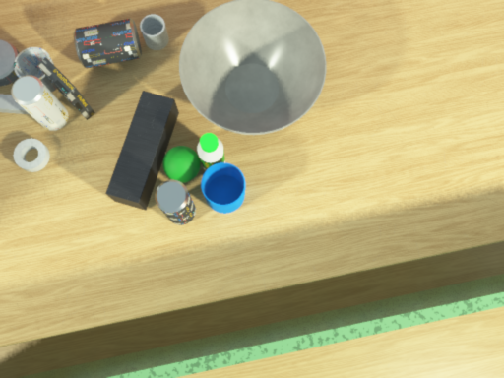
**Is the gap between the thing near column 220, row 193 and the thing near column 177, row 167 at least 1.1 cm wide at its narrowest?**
Yes

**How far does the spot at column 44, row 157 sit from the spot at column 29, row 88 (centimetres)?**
14.3 cm

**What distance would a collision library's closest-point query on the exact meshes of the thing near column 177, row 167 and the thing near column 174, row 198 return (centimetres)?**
1.9 cm

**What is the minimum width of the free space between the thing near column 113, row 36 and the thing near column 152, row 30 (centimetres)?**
1.0 cm

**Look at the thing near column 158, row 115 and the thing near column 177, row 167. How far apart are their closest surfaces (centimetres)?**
0.9 cm

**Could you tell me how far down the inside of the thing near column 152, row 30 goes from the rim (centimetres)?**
5.0 cm

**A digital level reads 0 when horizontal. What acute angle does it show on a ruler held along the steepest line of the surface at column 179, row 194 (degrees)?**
1°

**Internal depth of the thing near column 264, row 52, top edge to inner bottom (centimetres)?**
10.1 cm

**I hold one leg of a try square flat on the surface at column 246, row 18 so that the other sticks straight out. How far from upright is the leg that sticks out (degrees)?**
58°

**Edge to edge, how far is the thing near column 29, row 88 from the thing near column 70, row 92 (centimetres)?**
1.4 cm

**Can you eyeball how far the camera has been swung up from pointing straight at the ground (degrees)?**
13°

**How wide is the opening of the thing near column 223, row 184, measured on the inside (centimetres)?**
7.1 cm

